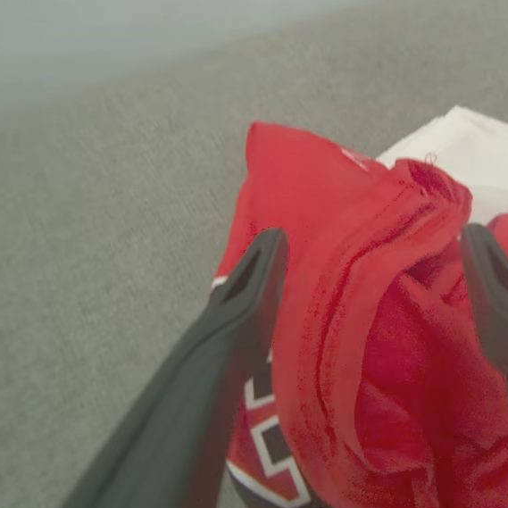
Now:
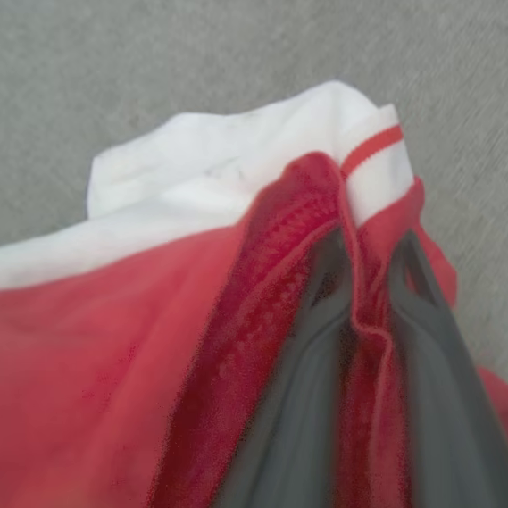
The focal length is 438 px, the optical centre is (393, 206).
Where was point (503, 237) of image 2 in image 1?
out of view
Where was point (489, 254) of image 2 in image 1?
out of view
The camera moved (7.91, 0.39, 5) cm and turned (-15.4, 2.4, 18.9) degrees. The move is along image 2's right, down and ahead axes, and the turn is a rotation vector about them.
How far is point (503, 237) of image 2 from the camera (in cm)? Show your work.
Match in image 1: out of view, so can't triangulate
Depth by eye ≈ 16.0 cm
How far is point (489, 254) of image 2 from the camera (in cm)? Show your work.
Match in image 1: out of view, so can't triangulate
Depth by eye ≈ 15.8 cm
